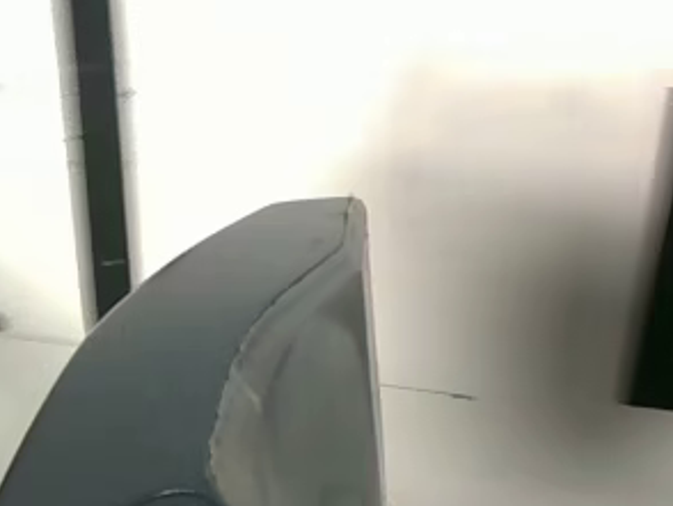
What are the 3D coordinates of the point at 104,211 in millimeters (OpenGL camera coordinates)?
(-80, 14, -310)

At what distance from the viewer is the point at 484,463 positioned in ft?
1.043

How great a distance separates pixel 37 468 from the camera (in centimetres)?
8.0

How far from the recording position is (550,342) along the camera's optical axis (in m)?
0.296

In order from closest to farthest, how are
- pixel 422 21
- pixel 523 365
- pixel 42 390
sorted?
pixel 422 21, pixel 523 365, pixel 42 390

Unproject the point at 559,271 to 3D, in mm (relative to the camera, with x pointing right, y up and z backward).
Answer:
(72, -6, -287)

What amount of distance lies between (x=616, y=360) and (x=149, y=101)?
175 millimetres

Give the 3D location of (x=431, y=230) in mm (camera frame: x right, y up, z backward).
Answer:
(31, 7, -290)

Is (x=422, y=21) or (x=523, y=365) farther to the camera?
(x=523, y=365)

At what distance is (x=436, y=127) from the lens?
277 mm

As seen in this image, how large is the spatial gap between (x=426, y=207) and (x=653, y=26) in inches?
3.37

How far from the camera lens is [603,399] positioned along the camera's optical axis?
30.0cm

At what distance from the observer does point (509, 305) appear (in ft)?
0.965

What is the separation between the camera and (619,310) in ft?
0.943

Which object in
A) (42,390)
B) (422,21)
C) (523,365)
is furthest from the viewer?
(42,390)

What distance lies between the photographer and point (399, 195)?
0.288m

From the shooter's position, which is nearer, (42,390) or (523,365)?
(523,365)

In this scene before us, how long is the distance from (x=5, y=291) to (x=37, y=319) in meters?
0.015

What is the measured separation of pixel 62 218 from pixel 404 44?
0.437 feet

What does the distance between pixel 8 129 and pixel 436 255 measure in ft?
0.493

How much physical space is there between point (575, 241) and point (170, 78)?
0.455ft

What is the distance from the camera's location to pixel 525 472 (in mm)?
316
